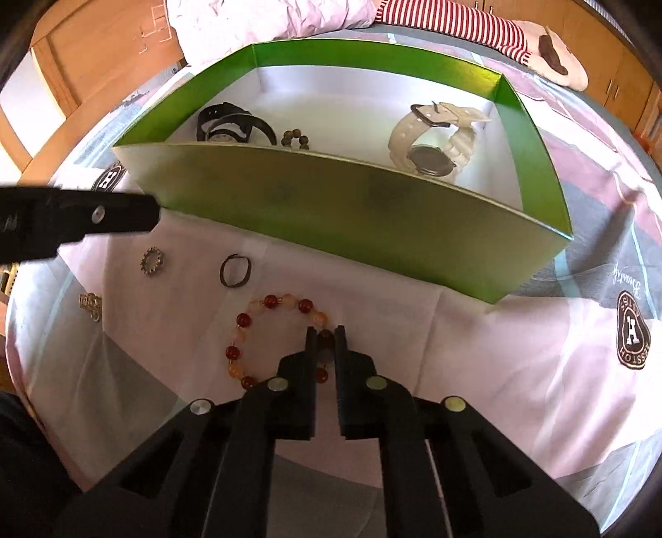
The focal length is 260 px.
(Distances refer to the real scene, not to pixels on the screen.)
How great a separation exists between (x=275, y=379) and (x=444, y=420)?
0.057 meters

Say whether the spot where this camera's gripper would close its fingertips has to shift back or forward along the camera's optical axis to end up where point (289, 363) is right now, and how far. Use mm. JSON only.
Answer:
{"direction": "back", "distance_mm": 37}

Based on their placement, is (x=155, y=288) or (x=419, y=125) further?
(x=155, y=288)

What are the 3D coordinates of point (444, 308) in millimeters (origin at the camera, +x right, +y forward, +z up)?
(65, 129, -22)

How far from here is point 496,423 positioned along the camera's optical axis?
98mm

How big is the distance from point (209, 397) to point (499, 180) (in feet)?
0.807

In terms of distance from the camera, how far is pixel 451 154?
16.2cm

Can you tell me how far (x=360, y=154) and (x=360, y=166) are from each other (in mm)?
120

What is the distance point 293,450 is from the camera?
0.340 ft

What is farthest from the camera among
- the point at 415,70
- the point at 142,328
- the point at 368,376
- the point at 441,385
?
the point at 415,70

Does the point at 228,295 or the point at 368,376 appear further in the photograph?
the point at 228,295

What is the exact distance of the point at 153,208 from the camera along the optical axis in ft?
0.320

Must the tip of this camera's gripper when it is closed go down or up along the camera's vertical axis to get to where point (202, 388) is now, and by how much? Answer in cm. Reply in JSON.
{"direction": "down", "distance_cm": 3.0}

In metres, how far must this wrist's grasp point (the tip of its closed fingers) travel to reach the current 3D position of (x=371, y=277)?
0.042

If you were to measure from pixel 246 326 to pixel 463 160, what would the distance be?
188mm

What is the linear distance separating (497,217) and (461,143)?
114mm

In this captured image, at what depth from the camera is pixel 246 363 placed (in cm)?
12.6

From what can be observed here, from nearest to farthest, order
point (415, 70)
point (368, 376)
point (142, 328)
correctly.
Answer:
point (368, 376) < point (142, 328) < point (415, 70)

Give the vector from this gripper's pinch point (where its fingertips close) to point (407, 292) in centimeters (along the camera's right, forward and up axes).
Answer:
(4.3, 0.6, 2.4)

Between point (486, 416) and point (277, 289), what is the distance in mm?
140

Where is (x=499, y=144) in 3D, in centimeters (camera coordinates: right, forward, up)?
(14.6, 16.0, 10.6)

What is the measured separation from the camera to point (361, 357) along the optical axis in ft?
0.313

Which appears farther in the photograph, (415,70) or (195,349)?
(415,70)

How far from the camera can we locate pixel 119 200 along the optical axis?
0.079 m

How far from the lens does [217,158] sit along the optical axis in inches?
4.14

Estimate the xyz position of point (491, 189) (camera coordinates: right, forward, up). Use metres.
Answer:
(0.132, 0.166, 0.064)

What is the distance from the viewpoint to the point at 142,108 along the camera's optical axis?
12.56 inches
